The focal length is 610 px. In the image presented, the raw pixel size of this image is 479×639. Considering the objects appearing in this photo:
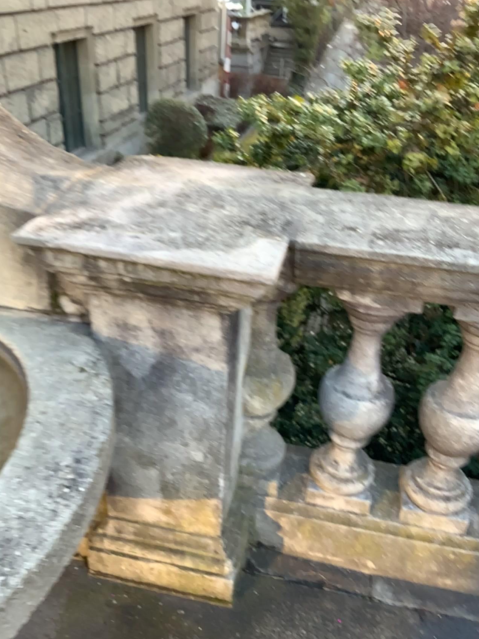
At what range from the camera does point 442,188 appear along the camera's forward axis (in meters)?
2.19

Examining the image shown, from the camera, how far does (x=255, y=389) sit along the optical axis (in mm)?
1579

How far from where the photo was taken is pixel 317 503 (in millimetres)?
1765

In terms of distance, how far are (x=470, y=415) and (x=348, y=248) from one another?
0.60 m

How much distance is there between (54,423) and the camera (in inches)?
43.7

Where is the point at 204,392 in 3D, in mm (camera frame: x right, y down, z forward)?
(-83, 172, 1422)

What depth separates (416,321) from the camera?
2571 mm

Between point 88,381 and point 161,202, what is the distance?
433 millimetres

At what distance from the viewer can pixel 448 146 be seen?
79.0 inches

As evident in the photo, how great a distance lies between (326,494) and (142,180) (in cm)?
102

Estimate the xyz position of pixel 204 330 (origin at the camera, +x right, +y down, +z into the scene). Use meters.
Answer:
(-0.08, 0.02, 1.33)

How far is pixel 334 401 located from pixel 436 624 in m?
0.69

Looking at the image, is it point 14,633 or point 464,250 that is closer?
point 464,250

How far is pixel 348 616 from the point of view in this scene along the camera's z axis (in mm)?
1680

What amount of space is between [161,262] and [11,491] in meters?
0.47

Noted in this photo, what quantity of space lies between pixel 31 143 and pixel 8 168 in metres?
0.20

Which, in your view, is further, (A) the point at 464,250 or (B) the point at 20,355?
(B) the point at 20,355

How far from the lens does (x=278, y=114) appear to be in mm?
2383

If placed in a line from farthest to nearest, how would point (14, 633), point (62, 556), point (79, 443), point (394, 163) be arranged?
point (394, 163) > point (14, 633) > point (79, 443) > point (62, 556)

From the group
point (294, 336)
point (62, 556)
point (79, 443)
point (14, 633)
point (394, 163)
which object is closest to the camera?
point (62, 556)

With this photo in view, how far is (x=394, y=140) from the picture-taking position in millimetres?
2036

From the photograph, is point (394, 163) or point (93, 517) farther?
point (394, 163)

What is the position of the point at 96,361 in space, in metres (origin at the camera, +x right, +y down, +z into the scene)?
(-0.30, 0.09, 1.28)
